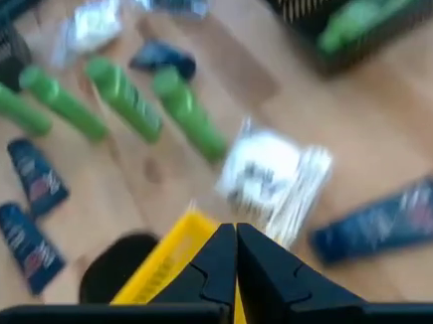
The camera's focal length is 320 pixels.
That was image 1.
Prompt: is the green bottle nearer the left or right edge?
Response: left

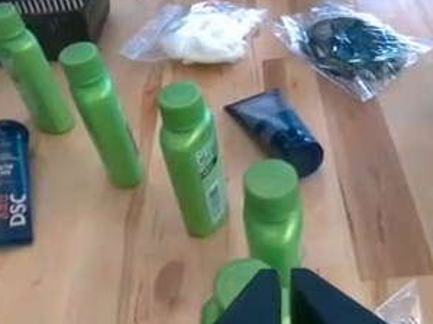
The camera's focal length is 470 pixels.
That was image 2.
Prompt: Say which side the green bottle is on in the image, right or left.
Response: left

